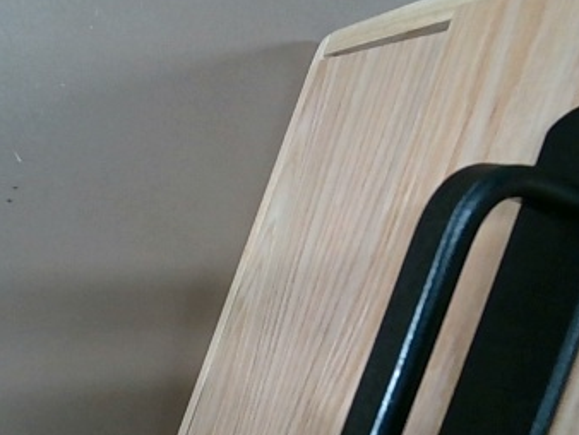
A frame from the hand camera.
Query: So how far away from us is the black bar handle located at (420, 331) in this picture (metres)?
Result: 0.139
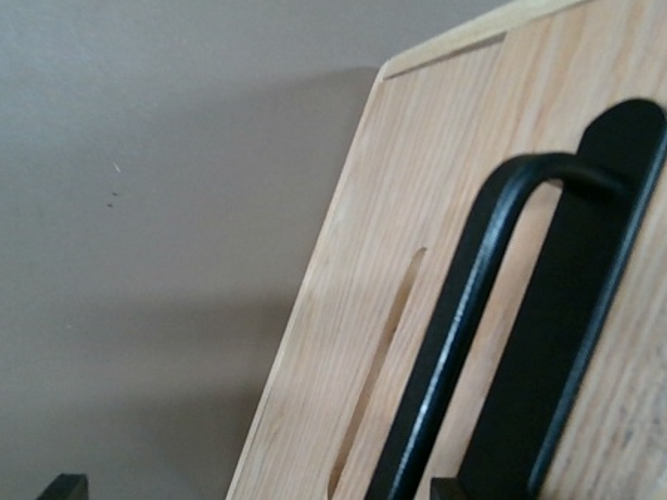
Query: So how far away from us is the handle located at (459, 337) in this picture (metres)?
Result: 0.136
